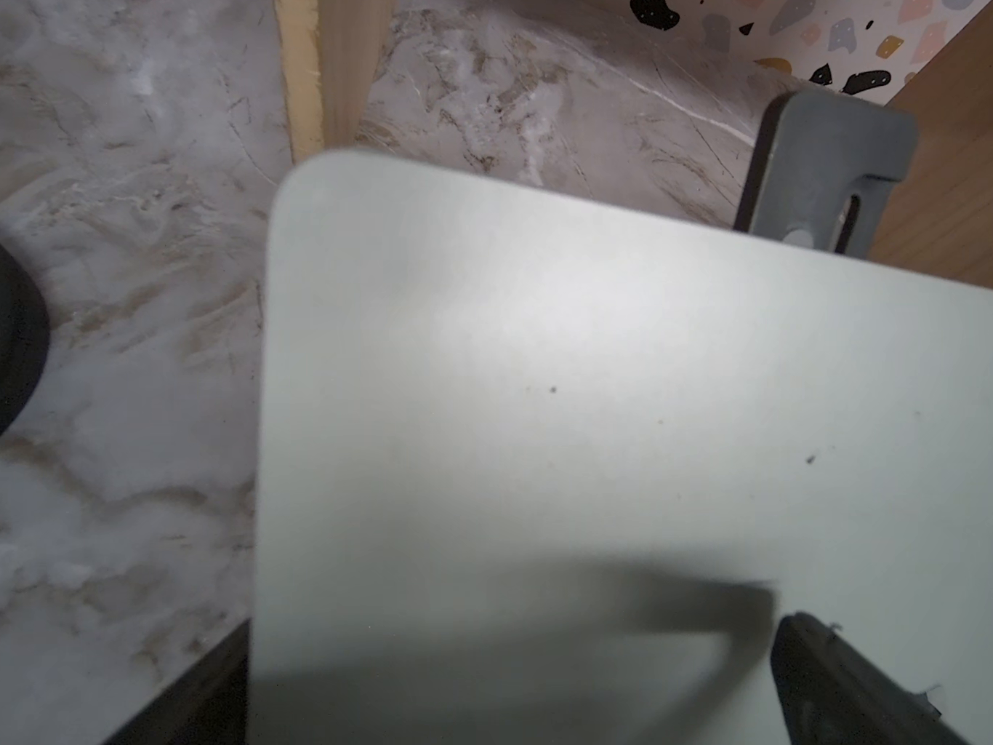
How far do I need to slide sideways to line up with the black folding stand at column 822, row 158 (millimetres)? Leave out the unit. Count right as positive.
=> 52
Suppose you drive the end effector forward by 20 mm. Would you still come up short of the black folding stand? True or false?
=> True
